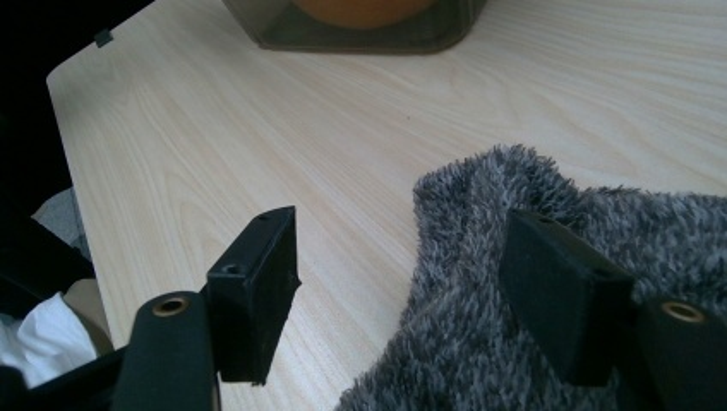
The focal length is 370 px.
What is the distance between the camera and the point at (x=527, y=232)? ~8.1 cm
Determine the distance from the point at (x=55, y=315) to the point at (x=527, y=232). ~39.9 cm
Give the depth of the point at (x=429, y=382) relative to the camera. ~9.8 cm
